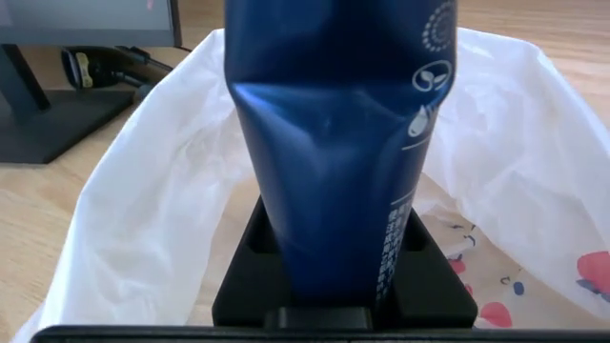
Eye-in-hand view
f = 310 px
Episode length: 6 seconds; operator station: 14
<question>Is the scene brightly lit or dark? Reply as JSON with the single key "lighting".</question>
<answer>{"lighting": "brightly lit"}</answer>
<question>does the spot at pixel column 66, row 279 exceed 20 cm in distance from the camera
(yes/no)</question>
<answer>No.</answer>
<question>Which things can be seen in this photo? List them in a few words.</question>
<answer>Blue package, white bag, black gripper, black stand, cable, wooden surface</answer>
<question>How distant is the bag seen at column 142, row 211 from the tube seen at column 338, row 142? Reply in plain English.</question>
<answer>~11.8 cm</answer>
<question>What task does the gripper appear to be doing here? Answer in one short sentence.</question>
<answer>It seems to be putting a blue package into a white bag or taking it out.</answer>
<question>Camera distance of the bag seen at column 142, row 211? Reply in plain English.</question>
<answer>The bag seen at column 142, row 211 sits about 13.7 cm away.</answer>
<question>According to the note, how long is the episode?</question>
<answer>6 seconds</answer>
<question>How far away from the viewer does the tube seen at column 338, row 142 sit? Reply in plain English.</question>
<answer>About 4.8 cm from the camera.</answer>
